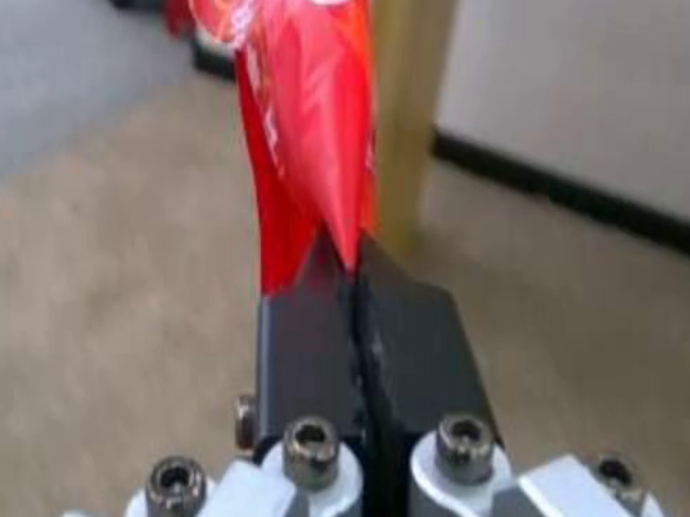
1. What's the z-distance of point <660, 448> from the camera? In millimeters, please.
822
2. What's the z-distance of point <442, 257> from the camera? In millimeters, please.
1060
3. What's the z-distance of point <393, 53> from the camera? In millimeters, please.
683
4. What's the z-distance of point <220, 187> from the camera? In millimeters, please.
1099
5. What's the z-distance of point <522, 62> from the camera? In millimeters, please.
1247
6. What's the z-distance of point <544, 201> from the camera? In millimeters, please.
1287
